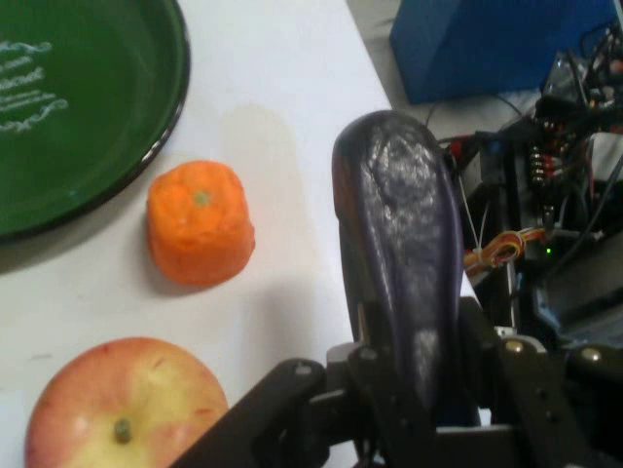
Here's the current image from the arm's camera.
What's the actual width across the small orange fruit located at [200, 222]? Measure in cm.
roughly 5.2 cm
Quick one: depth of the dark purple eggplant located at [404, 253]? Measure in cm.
Around 17.4 cm.
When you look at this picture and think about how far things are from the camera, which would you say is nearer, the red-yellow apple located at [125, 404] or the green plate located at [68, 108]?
The red-yellow apple is the nearer one.
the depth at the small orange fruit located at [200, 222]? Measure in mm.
Looks like 289 mm.
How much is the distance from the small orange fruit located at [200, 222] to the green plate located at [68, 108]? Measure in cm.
Just about 12.9 cm.
